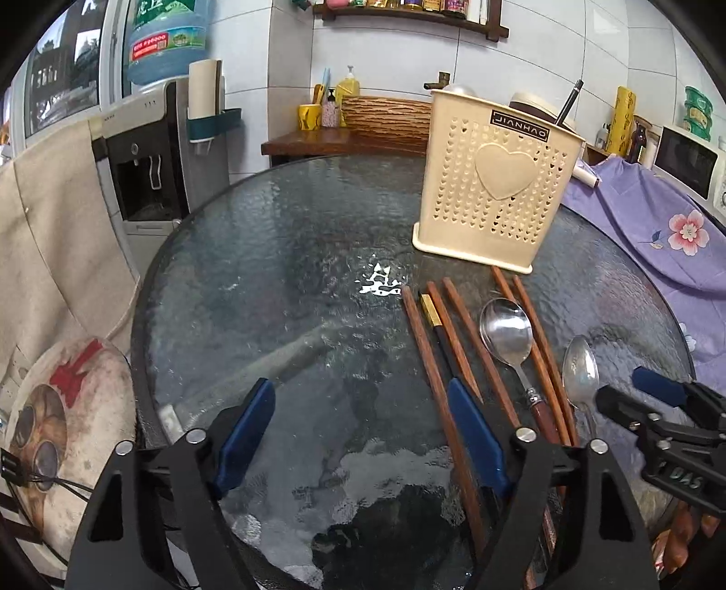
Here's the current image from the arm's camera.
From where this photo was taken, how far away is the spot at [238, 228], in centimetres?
approximately 29.0 centimeters
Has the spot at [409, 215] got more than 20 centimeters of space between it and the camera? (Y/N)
Y
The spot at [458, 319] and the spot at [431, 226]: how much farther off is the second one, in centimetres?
approximately 5.1 centimeters
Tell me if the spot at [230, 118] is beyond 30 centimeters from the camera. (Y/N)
Y
